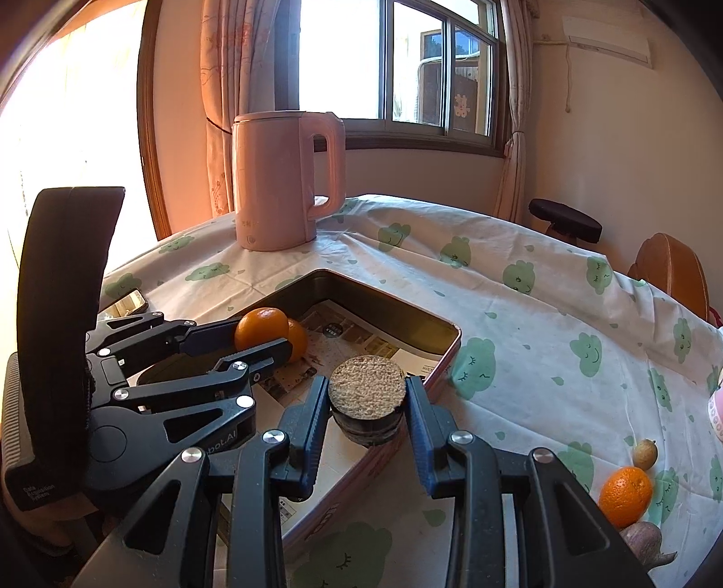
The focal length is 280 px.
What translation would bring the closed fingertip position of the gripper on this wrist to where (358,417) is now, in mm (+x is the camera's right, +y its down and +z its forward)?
(-4, 4, -28)

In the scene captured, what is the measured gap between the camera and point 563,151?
1.563 m

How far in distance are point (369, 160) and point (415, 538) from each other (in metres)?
1.404

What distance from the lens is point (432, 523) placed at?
0.122 meters

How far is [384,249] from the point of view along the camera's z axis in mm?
382

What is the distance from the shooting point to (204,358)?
0.616 feet

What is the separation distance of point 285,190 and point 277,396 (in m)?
0.295

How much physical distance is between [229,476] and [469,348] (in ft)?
0.729

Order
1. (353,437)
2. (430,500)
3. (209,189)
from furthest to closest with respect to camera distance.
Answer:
1. (209,189)
2. (430,500)
3. (353,437)

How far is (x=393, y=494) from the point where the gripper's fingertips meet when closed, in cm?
7.4

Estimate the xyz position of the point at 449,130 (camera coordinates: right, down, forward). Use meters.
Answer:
(0.551, -1.177, 1.465)

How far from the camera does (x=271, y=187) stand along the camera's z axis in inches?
13.95

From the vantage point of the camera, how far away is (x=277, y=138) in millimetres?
314

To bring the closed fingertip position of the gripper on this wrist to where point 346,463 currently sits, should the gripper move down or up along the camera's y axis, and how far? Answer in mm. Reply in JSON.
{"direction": "down", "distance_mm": 58}

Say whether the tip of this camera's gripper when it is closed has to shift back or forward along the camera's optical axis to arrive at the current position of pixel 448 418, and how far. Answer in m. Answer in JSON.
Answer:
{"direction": "back", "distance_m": 0.041}

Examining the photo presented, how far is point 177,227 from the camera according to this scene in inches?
33.98

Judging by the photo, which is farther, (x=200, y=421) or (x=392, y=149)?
(x=392, y=149)

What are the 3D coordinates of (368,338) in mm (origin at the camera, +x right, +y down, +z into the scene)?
(3, 24, 249)

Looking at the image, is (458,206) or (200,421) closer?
(200,421)

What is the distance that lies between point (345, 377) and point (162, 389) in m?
0.080

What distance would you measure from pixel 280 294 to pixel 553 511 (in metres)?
0.233

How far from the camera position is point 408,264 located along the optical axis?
0.355 m

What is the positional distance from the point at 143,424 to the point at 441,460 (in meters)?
0.102

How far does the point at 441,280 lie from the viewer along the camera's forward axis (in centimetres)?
32.9

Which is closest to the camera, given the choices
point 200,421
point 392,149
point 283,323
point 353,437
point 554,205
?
point 200,421

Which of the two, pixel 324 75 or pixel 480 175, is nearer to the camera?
pixel 324 75

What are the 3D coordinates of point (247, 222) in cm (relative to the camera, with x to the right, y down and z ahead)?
(-17.9, -13.6, 38.3)
